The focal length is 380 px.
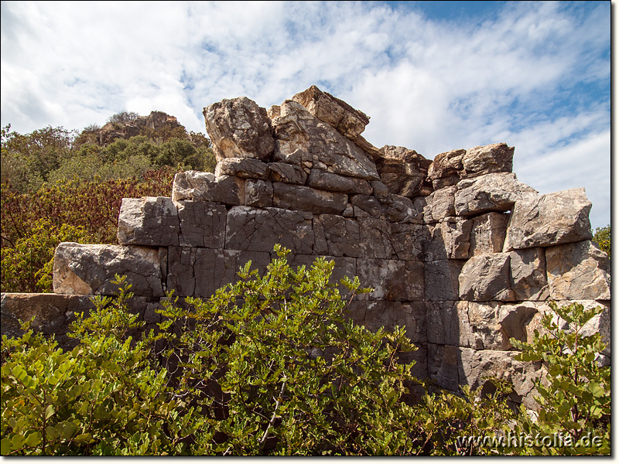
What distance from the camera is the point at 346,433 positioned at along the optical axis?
3531 mm

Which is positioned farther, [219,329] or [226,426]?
[219,329]

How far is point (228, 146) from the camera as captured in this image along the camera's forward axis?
544 cm

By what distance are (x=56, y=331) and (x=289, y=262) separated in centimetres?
280

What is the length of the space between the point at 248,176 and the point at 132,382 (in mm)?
3273

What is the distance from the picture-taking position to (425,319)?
20.1ft

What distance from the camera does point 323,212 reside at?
5.71 metres

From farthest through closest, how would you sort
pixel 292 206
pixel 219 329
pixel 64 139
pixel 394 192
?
pixel 64 139 → pixel 394 192 → pixel 292 206 → pixel 219 329

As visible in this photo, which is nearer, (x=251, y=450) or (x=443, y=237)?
(x=251, y=450)

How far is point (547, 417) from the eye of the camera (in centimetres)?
260

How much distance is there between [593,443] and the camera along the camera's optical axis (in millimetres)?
2521

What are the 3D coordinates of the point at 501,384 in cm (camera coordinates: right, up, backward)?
(248, -198, -489)

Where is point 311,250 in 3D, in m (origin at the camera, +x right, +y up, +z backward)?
(0.03, -0.28, -5.48)

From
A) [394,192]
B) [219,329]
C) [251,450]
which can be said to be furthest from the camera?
[394,192]

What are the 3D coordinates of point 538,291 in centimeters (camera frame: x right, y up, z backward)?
(298, -78, -491)

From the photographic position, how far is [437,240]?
6188 millimetres

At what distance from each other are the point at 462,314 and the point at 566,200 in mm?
2081

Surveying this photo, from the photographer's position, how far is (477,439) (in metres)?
3.49

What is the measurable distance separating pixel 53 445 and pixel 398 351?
14.5 feet

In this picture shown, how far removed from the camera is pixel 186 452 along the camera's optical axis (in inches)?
107

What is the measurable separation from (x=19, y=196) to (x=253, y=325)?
8261mm

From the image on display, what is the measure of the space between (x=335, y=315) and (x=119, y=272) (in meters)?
2.61

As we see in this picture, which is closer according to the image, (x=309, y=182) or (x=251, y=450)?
(x=251, y=450)
